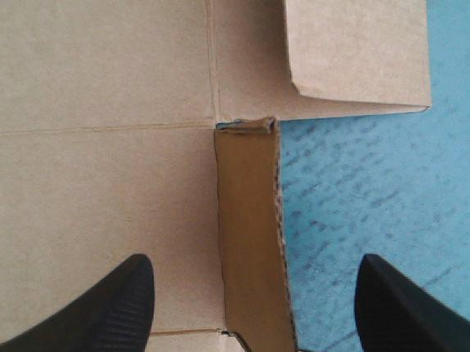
1. Side of the box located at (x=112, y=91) with respect to the end effector: left or right?
left
